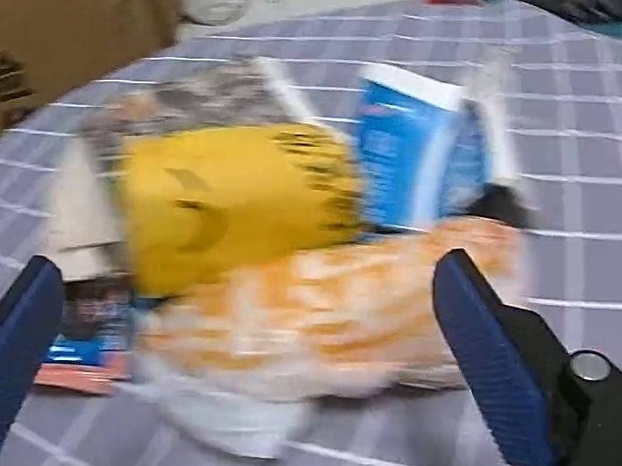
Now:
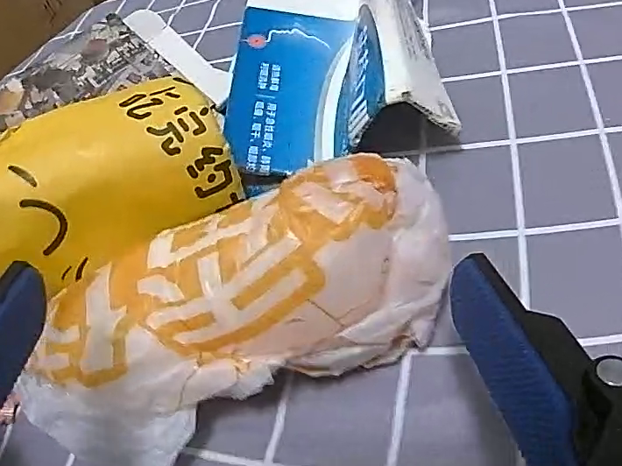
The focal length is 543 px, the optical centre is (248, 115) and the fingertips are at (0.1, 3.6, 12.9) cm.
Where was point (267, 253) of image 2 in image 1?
[410, 280]
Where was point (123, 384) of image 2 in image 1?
[259, 372]
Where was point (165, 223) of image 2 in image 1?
[299, 245]
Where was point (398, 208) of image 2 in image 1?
[514, 263]
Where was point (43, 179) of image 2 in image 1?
[209, 185]
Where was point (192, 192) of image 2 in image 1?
[318, 224]
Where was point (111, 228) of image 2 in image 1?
[251, 240]
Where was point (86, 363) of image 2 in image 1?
[230, 348]
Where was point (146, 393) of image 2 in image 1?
[275, 383]
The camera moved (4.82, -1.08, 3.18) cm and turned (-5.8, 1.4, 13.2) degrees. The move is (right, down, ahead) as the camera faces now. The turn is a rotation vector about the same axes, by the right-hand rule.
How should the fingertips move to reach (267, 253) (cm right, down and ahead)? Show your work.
Same point in image 1: (410, 280)
Lens distortion: too large to triangulate
Estimated depth ≈ 12.6 cm
Right of the camera = (x - centre x) × depth / focal length = (267 - 248) × 12.6 / 543 = 0.4 cm
Down from the camera = (y - centre y) × depth / focal length = (253 - 115) × 12.6 / 543 = 3.2 cm
From the fingertips = (right, down, depth) - fingertips = (0.4, 3.2, 12.6) - (0.1, 3.6, 12.9) = (0.3, -0.4, -0.3) cm
Would the fingertips close on that exact spot? yes
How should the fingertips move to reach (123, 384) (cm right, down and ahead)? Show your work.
Same point in image 1: (259, 372)
Lens distortion: too large to triangulate
Estimated depth ≈ 12.5 cm
Right of the camera ≈ -3.2 cm
Down from the camera ≈ 7.0 cm
From the fingertips = (right, down, depth) - fingertips = (-3.2, 7.0, 12.5) - (0.1, 3.6, 12.9) = (-3.3, 3.4, -0.4) cm
Would the fingertips close on that exact spot? no
